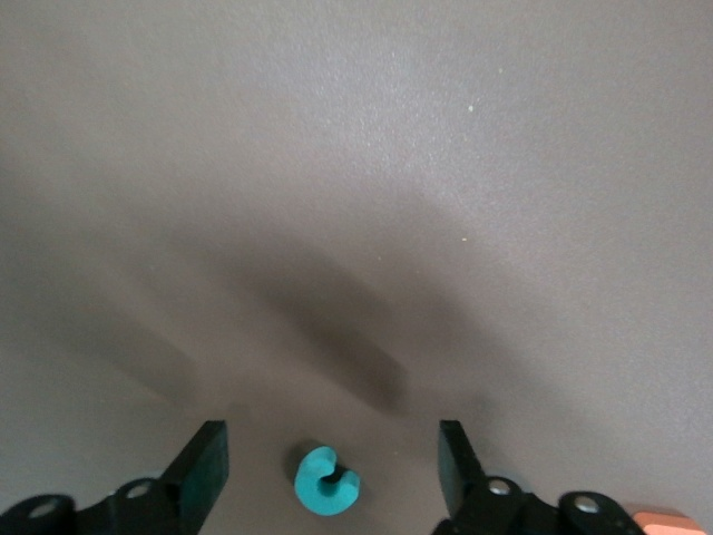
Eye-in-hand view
Input: Is pixel (189,467) farther from the camera than pixel (501,252)?
Output: No
Input: I want to know how far pixel (119,405) is from the camera. Give it in m.
Output: 0.175
Input: i need the depth for pixel (607,474)
Give it in m.
Output: 0.169
Input: what depth is pixel (675,276) at
Give it in m.
Output: 0.155
Input: What distance separates pixel (201,173) from the camera? Give it in m.
Output: 0.157
Input: Guess how far pixel (517,464) is from the lens. Give it in m.
Output: 0.170
